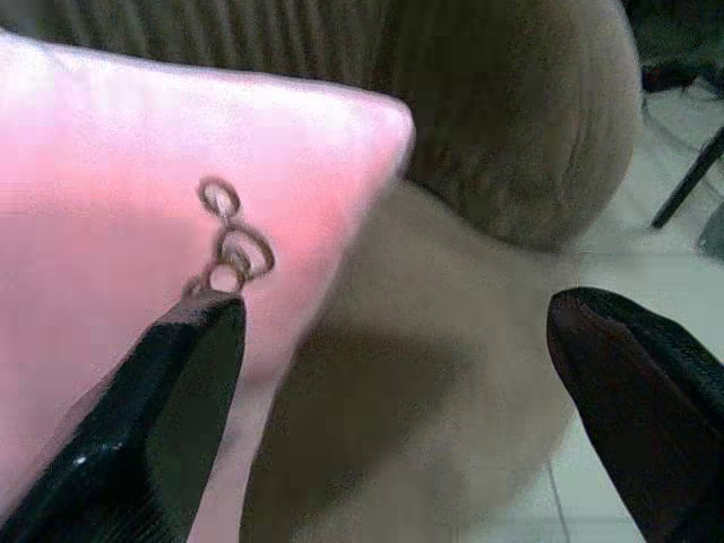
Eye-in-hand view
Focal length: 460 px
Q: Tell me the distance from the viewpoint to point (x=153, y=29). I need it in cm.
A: 53
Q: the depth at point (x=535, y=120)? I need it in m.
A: 0.47
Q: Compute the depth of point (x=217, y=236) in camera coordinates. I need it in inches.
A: 6
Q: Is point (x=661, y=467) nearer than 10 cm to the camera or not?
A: yes
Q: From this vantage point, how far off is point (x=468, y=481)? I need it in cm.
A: 42
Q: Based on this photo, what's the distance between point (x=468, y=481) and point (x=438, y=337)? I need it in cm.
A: 14
